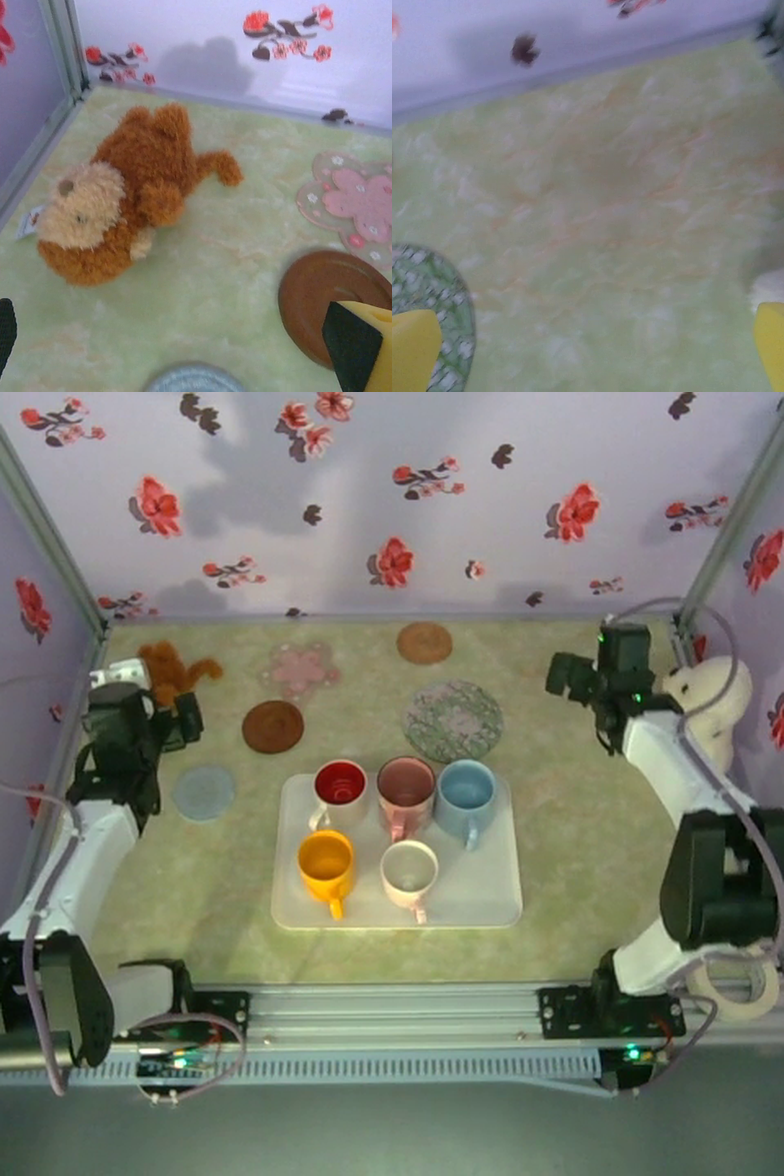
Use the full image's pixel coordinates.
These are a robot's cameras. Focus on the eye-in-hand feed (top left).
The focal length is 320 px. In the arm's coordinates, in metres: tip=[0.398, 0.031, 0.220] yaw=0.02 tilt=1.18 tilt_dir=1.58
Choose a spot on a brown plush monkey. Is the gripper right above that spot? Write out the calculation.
Brown plush monkey: pixel (123, 196)
Going straight down, the gripper lands at: (162, 391)
Offset right in the image: about -0.035 m
Offset up in the image: about 0.131 m
Image right, in the arm's axes = (cos(yaw), sin(yaw)) = (cos(0.02), sin(0.02)) = (1.000, 0.020)
Image up, in the arm's axes = (-sin(yaw), cos(yaw)) = (-0.020, 1.000)
Move = offset right * image right + offset up * image up = -0.035 * (1.000, 0.020) + 0.131 * (-0.020, 1.000) = (-0.038, 0.130) m
New position = tip + move = (0.398, 0.031) + (-0.038, 0.130) = (0.360, 0.161) m
Length of the move = sqrt((-0.038)^2 + 0.130^2) = 0.135 m
Lined up (within 0.02 m)? 0.135 >= 0.02, so no
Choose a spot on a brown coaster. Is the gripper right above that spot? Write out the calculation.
Brown coaster: pixel (309, 295)
Going straight down, the gripper lands at: (162, 391)
Offset right in the image: about 0.134 m
Offset up in the image: about 0.077 m
Image right, in the arm's axes = (cos(yaw), sin(yaw)) = (cos(0.02), sin(0.02)) = (1.000, 0.020)
Image up, in the arm's axes = (-sin(yaw), cos(yaw)) = (-0.020, 1.000)
Move = offset right * image right + offset up * image up = 0.134 * (1.000, 0.020) + 0.077 * (-0.020, 1.000) = (0.132, 0.080) m
New position = tip + move = (0.398, 0.031) + (0.132, 0.080) = (0.530, 0.111) m
Length of the move = sqrt(0.132^2 + 0.080^2) = 0.154 m
Lined up (within 0.02 m)? 0.154 >= 0.02, so no
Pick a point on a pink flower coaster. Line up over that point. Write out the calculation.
Pink flower coaster: pixel (364, 204)
Going straight down, the gripper lands at: (162, 391)
Offset right in the image: about 0.226 m
Offset up in the image: about 0.186 m
Image right, in the arm's axes = (cos(yaw), sin(yaw)) = (cos(0.02), sin(0.02)) = (1.000, 0.020)
Image up, in the arm's axes = (-sin(yaw), cos(yaw)) = (-0.020, 1.000)
Move = offset right * image right + offset up * image up = 0.226 * (1.000, 0.020) + 0.186 * (-0.020, 1.000) = (0.222, 0.191) m
New position = tip + move = (0.398, 0.031) + (0.222, 0.191) = (0.620, 0.222) m
Length of the move = sqrt(0.222^2 + 0.191^2) = 0.293 m
Lined up before moving (within 0.02 m)? 0.293 >= 0.02, so no
